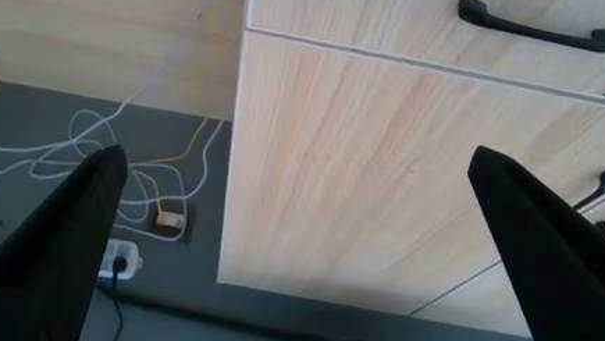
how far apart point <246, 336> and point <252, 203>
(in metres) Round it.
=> I'd say 0.43 metres.
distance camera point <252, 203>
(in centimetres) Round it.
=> 63 centimetres, roughly.
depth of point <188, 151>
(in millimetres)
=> Around 1117 millimetres.
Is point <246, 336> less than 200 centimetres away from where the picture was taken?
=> Yep
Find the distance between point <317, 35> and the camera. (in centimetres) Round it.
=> Maybe 38 centimetres.
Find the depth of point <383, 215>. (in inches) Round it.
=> Roughly 25 inches from the viewpoint.
